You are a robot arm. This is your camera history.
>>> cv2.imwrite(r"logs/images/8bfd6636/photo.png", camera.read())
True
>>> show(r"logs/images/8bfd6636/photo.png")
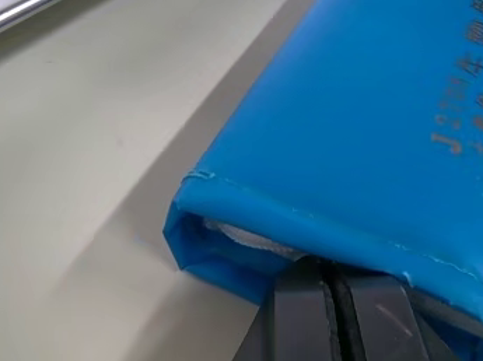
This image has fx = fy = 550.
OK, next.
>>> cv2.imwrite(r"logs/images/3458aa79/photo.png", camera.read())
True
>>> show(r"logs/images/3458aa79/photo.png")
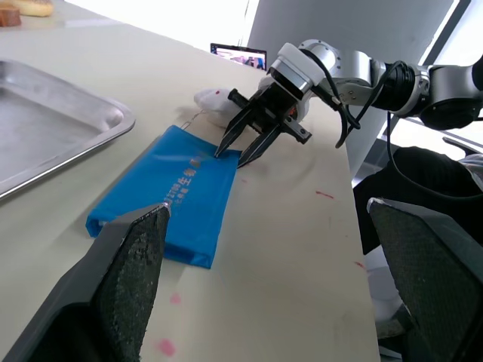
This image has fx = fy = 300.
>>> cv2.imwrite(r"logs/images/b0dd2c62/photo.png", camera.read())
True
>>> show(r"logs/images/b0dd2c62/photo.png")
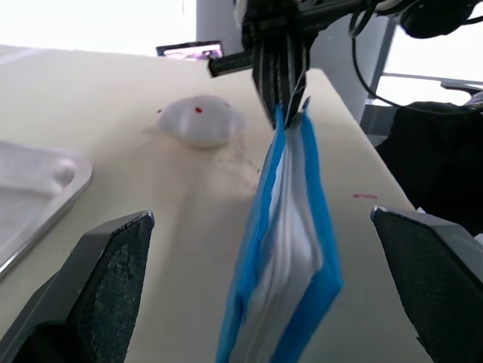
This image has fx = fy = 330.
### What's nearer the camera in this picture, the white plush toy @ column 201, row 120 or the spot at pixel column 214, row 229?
the spot at pixel column 214, row 229

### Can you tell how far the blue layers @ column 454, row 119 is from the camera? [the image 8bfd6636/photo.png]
0.111 metres

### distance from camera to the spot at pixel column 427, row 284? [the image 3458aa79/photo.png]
0.071 metres

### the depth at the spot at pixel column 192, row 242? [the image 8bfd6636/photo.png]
0.104 metres

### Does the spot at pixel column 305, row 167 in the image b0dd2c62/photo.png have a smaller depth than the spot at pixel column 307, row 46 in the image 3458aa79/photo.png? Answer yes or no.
yes

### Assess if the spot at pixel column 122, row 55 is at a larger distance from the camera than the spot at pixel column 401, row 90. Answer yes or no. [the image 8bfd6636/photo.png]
yes

